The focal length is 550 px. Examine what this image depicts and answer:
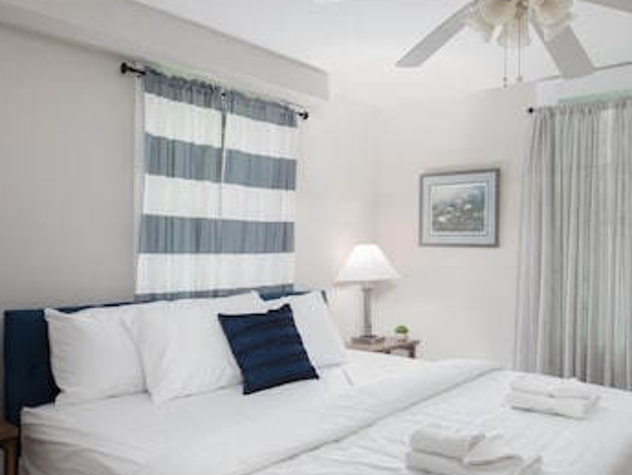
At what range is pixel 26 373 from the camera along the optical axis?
8.45 feet

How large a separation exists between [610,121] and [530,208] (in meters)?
0.74

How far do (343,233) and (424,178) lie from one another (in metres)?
0.77

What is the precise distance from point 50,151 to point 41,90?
0.29m

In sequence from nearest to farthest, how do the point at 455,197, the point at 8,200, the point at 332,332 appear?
1. the point at 8,200
2. the point at 332,332
3. the point at 455,197

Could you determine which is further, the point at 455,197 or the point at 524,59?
the point at 455,197

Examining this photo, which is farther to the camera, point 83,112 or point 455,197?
point 455,197

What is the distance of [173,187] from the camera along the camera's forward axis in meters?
3.25

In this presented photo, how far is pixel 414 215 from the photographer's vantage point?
14.5ft

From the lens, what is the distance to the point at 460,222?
161 inches

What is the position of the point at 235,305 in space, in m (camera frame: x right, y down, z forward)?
(-0.42, 0.37, 3.04)

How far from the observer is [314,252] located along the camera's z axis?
13.6ft

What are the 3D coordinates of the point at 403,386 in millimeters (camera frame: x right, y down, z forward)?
(386, 642, 2359)

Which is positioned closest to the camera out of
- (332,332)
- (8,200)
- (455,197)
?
(8,200)

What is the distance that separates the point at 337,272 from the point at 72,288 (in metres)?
1.98

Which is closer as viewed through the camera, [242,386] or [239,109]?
[242,386]

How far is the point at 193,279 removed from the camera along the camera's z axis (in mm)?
3345

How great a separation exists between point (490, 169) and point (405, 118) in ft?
2.91

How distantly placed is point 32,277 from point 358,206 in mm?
2444

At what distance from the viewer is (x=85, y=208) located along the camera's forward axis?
117 inches

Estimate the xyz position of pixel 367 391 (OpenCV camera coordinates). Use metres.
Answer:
(0.22, 0.64, 2.27)

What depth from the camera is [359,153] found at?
4497 millimetres

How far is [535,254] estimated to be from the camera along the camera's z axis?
365 cm
